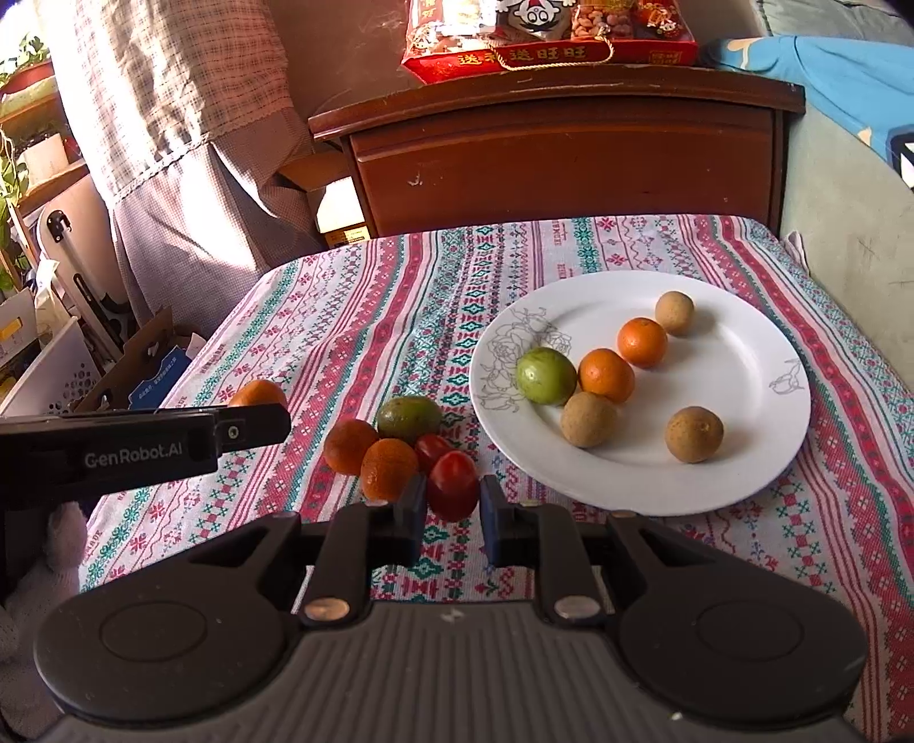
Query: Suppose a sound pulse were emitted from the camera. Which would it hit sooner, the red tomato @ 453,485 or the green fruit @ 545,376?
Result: the red tomato
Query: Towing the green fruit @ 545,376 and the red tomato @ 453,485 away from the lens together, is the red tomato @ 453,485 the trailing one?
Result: yes
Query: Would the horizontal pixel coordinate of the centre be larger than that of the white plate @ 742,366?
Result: no
